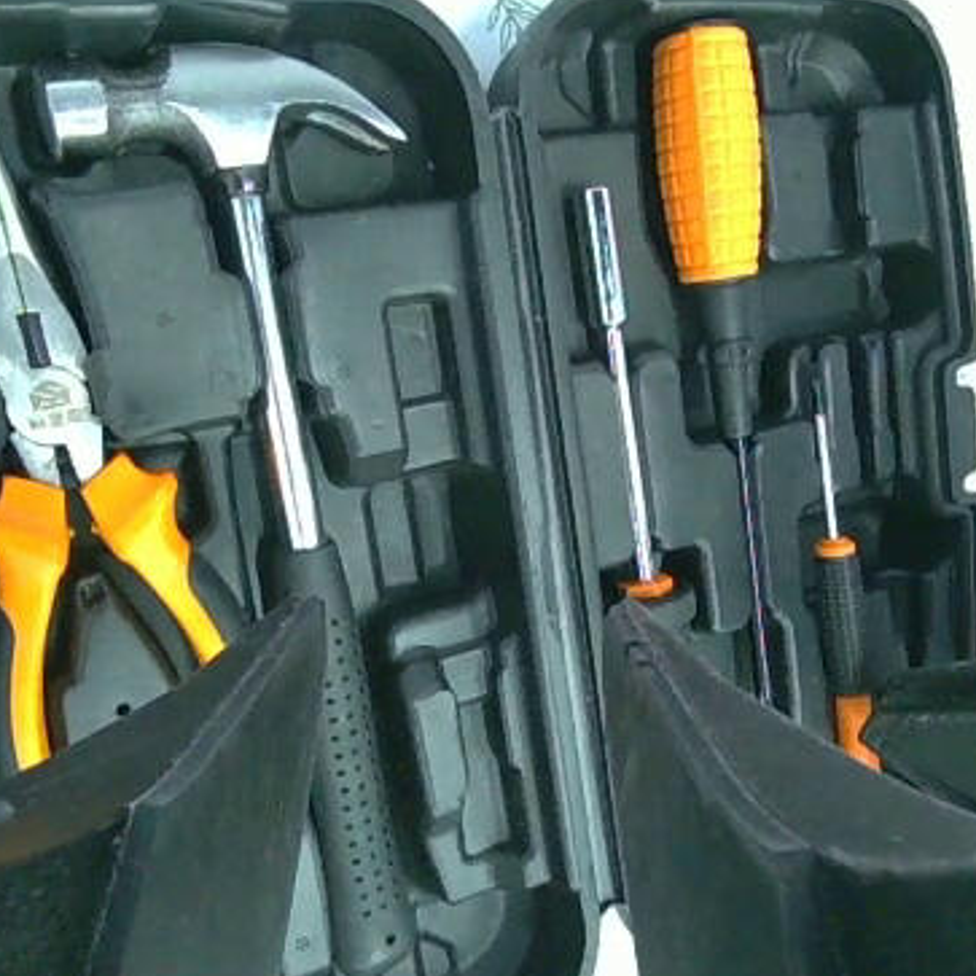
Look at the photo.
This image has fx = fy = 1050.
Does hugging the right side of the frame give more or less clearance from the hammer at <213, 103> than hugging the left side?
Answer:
more
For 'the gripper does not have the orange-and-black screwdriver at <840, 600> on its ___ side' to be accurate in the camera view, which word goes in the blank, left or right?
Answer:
left
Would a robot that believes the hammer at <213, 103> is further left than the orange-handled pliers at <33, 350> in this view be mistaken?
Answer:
yes
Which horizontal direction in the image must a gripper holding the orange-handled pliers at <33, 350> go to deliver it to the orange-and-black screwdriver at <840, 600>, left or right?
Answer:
right
